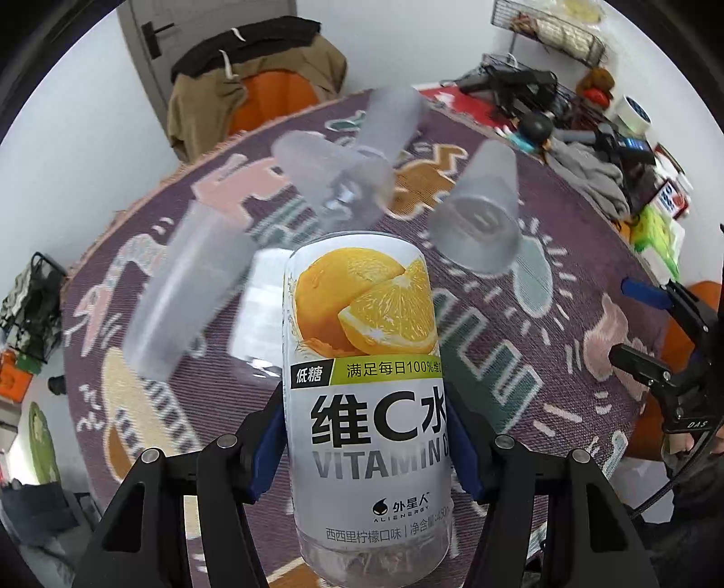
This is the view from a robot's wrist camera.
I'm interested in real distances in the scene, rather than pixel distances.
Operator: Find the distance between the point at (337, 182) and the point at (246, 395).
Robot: approx. 19.9 cm
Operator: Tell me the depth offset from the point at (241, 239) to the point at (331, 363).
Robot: approx. -12.5 cm
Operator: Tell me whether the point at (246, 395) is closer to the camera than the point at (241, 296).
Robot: yep
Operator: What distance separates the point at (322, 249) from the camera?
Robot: approx. 9.5 cm
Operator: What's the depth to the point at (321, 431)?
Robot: approx. 7.9 cm
